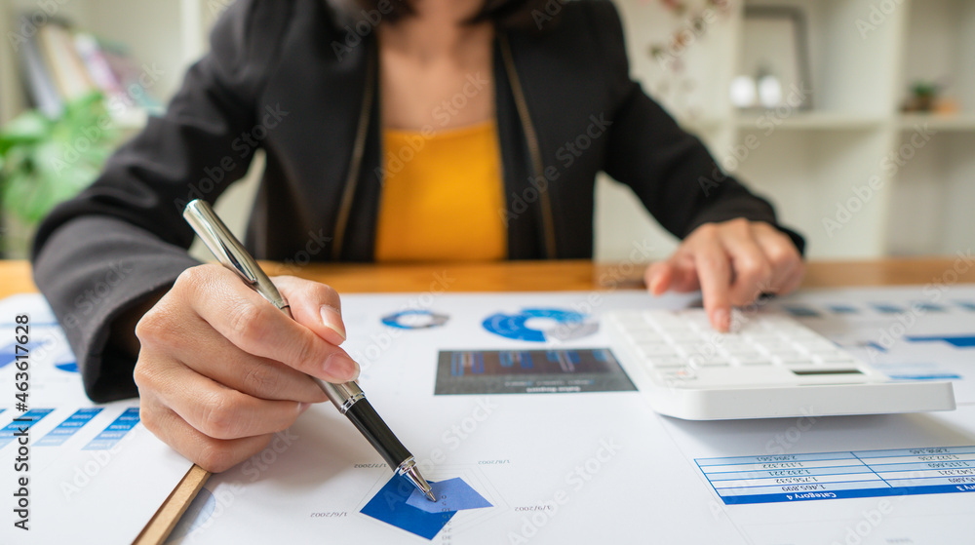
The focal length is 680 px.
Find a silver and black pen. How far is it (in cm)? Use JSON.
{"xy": [335, 392], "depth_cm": 24.7}
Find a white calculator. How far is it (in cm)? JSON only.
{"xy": [756, 369], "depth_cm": 29.9}
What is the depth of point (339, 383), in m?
0.245
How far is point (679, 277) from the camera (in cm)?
44.9
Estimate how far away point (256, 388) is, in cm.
24.6
